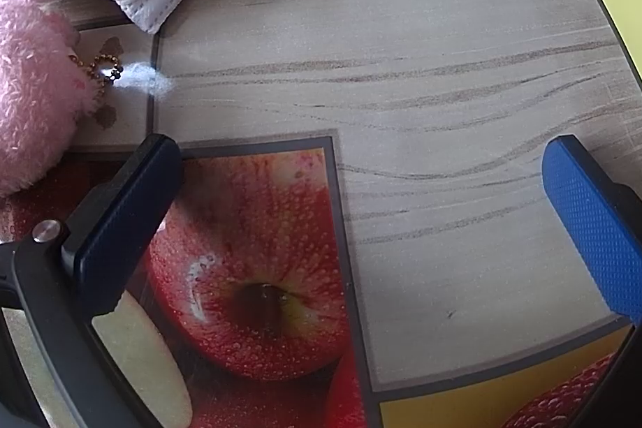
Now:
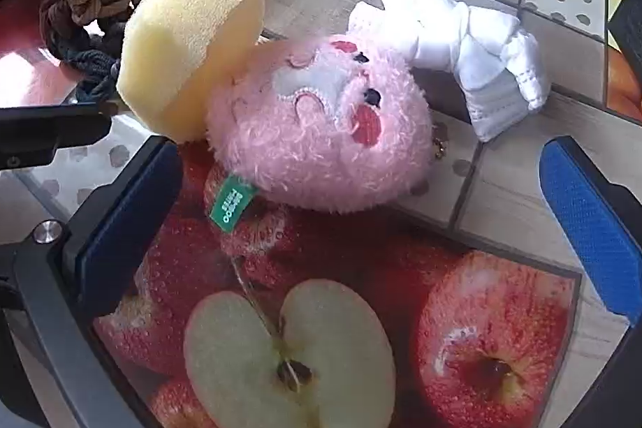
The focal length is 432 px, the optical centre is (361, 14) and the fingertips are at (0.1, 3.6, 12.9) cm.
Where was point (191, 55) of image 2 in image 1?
out of view
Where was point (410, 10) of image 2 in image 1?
out of view
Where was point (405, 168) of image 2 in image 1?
[30, 111]
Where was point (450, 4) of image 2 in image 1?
out of view
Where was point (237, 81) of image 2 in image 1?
out of view
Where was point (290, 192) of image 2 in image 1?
out of view
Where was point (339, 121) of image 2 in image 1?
out of view
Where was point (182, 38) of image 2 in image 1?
out of view
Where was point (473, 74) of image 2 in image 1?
out of view
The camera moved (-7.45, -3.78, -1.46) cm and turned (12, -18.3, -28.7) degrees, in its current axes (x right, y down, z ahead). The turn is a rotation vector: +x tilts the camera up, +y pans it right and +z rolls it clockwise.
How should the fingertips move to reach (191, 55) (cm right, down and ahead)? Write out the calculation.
Same point in image 1: out of view, so can't triangulate
Depth by eye ≈ 11.1 cm
Right of the camera ≈ -4.6 cm
Down from the camera ≈ 1.1 cm
From the fingertips = (right, down, depth) − fingertips = (-4.6, 1.1, 11.1) − (0.1, 3.6, 12.9) = (-4.7, -2.5, -1.8) cm
Between the fingers? no
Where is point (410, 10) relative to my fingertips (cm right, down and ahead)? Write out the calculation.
Same point in image 1: out of view, so can't triangulate
Depth by eye ≈ 16.0 cm
Right of the camera = (x − centre x) × depth / focal length = (410 − 361) × 16.0 / 432 = 1.8 cm
Down from the camera = (y − centre y) × depth / focal length = (10 − 14) × 16.0 / 432 = -0.1 cm
From the fingertips = (right, down, depth) − fingertips = (1.8, -0.1, 16.0) − (0.1, 3.6, 12.9) = (1.7, -3.7, 3.1) cm
Between the fingers? no
